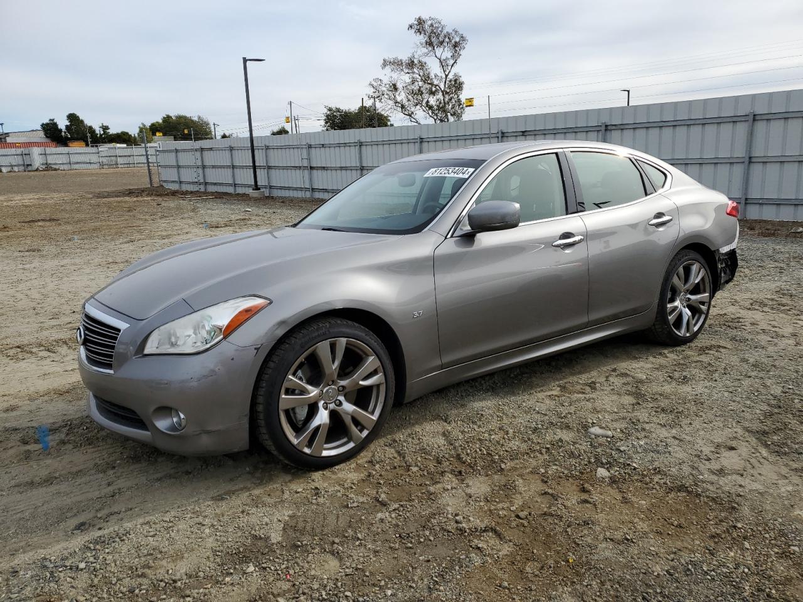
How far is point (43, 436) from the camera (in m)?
3.803
